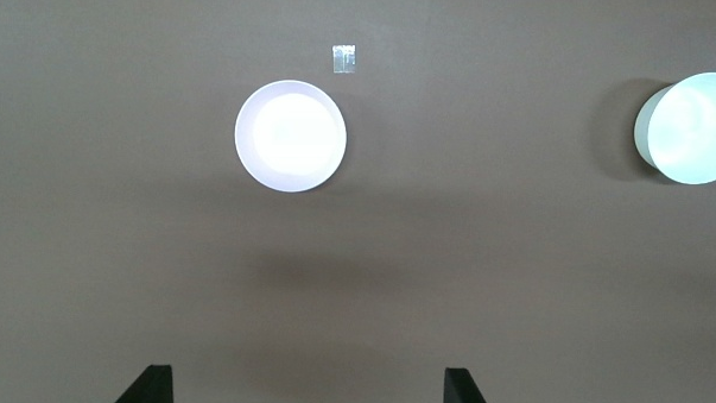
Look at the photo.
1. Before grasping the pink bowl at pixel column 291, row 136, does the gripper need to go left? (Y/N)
Y.
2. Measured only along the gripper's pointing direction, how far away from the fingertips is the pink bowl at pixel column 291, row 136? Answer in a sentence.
The approach depth from the fingertips to the pink bowl at pixel column 291, row 136 is about 15.1in.
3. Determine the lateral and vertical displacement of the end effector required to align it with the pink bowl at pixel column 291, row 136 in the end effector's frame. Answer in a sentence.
In the tool frame, pointing the fingers straight at the pink bowl at pixel column 291, row 136 calls for a shift of 1.8in left and 4.2in up.
